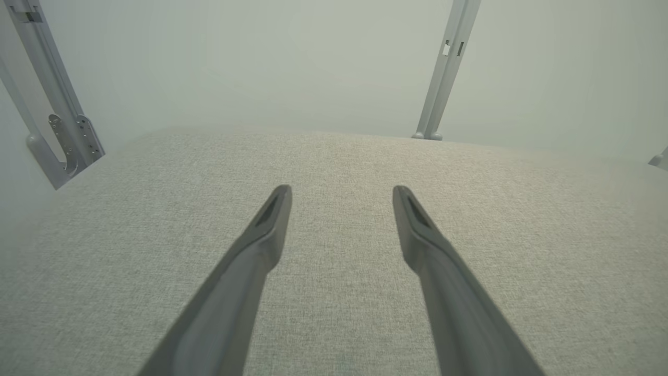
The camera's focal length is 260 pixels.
120 centimetres: is point (383, 48) farther than that from the camera?

Nope

I'd like to know the distance between point (527, 335) and point (359, 108).

Approx. 60.7 centimetres

What's the distance from my viewpoint to point (332, 180)?

Approx. 29.1 centimetres

quick q: point (359, 108) farther from cam than point (527, 335)?

Yep

what's the gap in depth from point (147, 274) to point (185, 30)

Approx. 36.4 centimetres

please estimate depth for point (175, 114)

Approx. 66.3 centimetres

